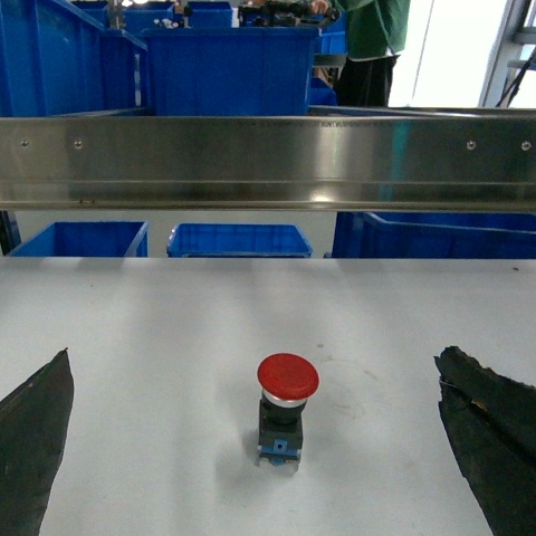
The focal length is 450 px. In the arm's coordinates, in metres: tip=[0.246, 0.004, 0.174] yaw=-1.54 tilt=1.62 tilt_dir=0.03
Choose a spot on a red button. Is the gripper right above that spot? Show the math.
Red button: at (286, 408)
Where the gripper would land: below the image
Gap right in the image: about 0.039 m
Gap up in the image: about 0.134 m
Image right, in the arm's axes = (cos(yaw), sin(yaw)) = (cos(-1.54), sin(-1.54)) = (0.031, -1.000)
Image up, in the arm's axes = (-sin(yaw), cos(yaw)) = (1.000, 0.031)
Move = gap right * image right + gap up * image up = 0.039 * (0.031, -1.000) + 0.134 * (1.000, 0.031) = (0.135, -0.035) m
Target = tip + move = (0.246, 0.004) + (0.135, -0.035) = (0.381, -0.031) m
Distance to move = sqrt(0.135^2 + (-0.035)^2) = 0.139 m
Lined up (within 0.02 m)? 0.139 >= 0.02, so no
